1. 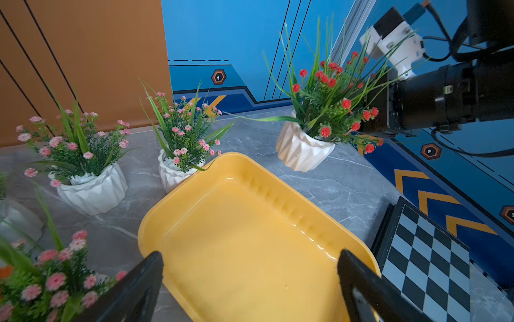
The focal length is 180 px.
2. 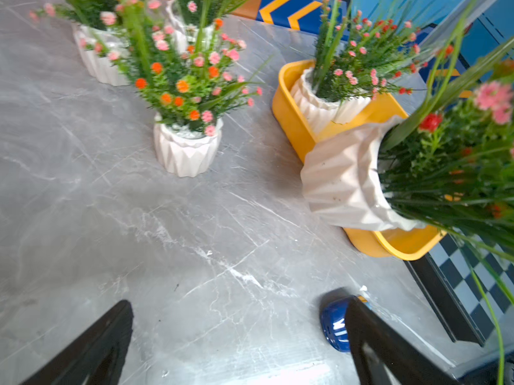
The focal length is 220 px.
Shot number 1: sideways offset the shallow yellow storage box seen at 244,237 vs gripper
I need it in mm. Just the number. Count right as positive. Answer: -14
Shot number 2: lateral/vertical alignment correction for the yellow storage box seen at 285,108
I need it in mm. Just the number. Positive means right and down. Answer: [+78, -33]
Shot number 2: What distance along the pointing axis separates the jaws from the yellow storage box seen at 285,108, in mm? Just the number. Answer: 331
